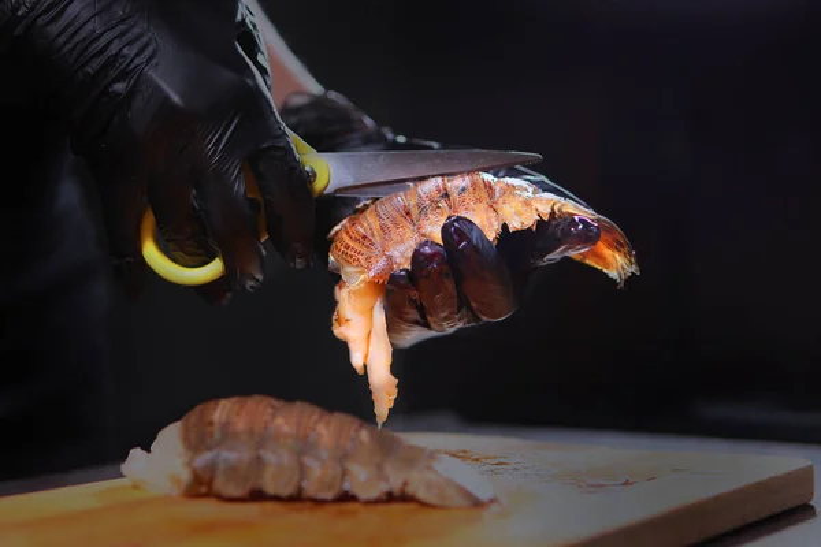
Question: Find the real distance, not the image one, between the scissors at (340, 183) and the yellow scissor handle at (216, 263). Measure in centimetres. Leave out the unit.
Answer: 7.2

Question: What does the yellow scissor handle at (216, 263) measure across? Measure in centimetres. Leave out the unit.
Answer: 5.7

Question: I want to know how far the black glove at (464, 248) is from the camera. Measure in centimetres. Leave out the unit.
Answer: 60.0

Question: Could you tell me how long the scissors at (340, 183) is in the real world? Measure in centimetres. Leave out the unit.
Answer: 20.0

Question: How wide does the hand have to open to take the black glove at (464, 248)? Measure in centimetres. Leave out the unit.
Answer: 9.8

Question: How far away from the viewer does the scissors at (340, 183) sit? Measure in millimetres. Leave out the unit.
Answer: 631

